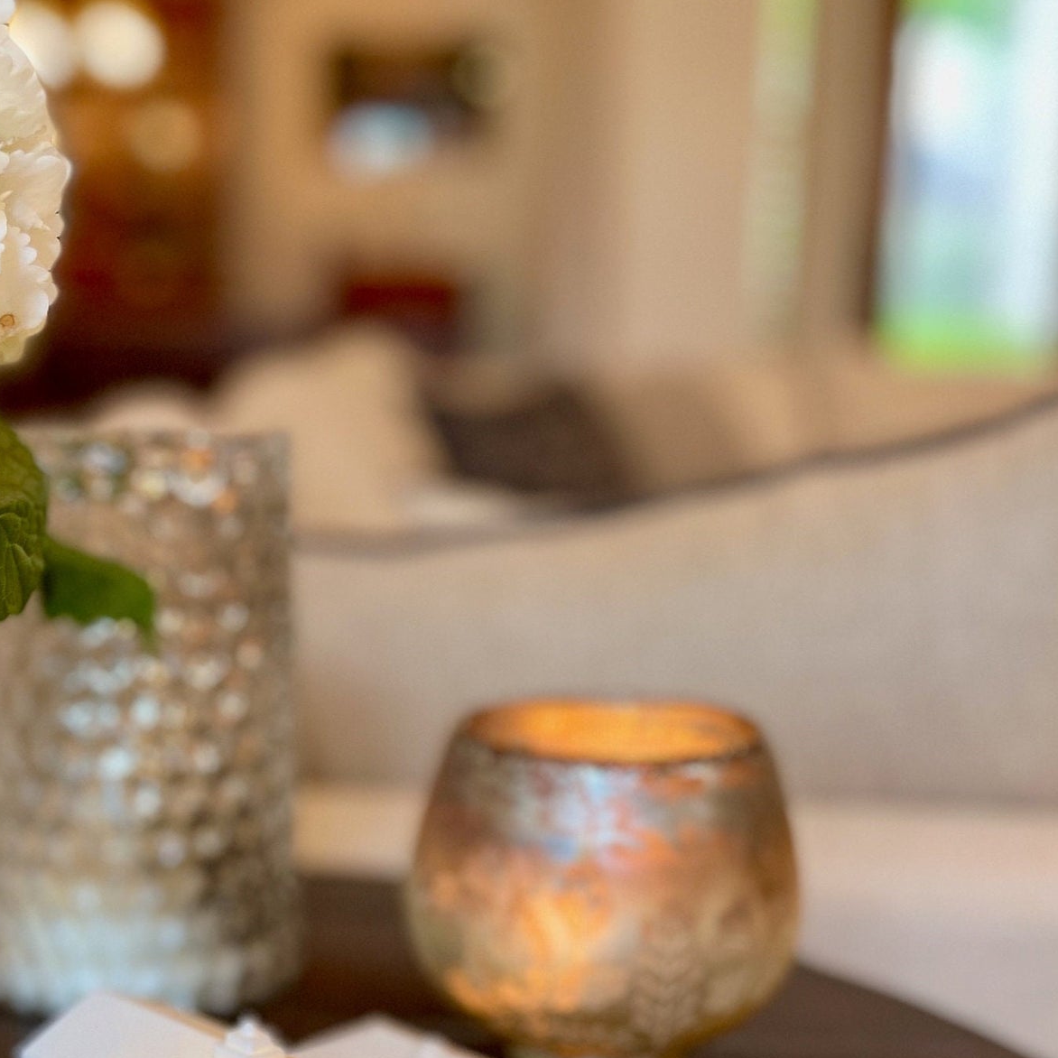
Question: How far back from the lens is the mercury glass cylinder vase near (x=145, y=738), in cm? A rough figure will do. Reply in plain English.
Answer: Approximately 69 cm.

